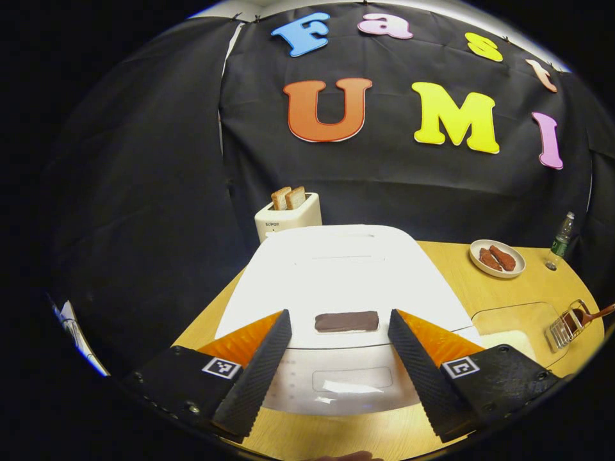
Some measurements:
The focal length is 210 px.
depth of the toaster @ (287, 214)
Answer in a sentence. The toaster @ (287, 214) sits 46 cm from the camera.
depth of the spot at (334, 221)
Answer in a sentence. The spot at (334, 221) sits 77 cm from the camera.
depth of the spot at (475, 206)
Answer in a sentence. The spot at (475, 206) sits 57 cm from the camera.
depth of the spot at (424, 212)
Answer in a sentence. The spot at (424, 212) sits 65 cm from the camera.
